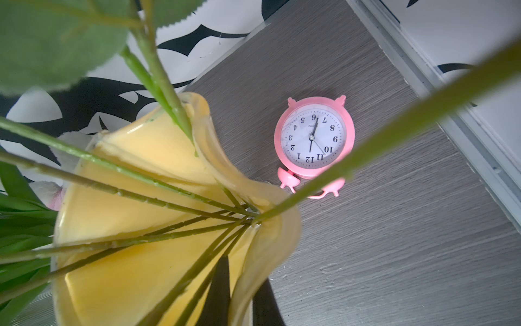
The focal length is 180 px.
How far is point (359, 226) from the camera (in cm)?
24.9
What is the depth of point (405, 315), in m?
0.220
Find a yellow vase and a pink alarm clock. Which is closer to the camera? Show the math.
Yellow vase: pixel (87, 293), depth ≈ 11.2 cm
Pink alarm clock: pixel (315, 128), depth ≈ 25.8 cm
Comparison: 11.2 < 25.8
Answer: yellow vase
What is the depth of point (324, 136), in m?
0.255
